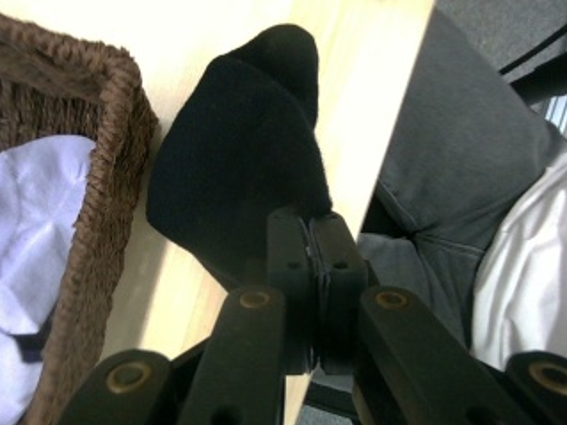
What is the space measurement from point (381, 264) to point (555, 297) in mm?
168

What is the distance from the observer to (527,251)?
1.313 ft

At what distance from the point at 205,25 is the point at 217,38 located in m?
0.011

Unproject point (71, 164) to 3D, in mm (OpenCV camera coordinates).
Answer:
(-134, -30, 236)

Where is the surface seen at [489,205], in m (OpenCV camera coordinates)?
(0.232, -0.008, 0.445)

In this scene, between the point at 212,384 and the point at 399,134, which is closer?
the point at 212,384

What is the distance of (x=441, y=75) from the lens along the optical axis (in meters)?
0.399

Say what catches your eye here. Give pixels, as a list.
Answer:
- black sock (244, 152)

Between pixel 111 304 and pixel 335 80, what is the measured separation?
228 millimetres

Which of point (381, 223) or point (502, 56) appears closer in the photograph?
point (381, 223)

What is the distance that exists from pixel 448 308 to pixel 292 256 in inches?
16.12

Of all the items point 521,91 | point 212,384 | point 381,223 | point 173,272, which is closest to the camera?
point 212,384

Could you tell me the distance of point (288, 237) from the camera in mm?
98

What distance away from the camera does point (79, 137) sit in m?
0.237

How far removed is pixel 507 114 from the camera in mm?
425

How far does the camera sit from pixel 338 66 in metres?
0.297

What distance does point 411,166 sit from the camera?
44.2 centimetres

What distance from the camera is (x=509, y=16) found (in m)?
1.119
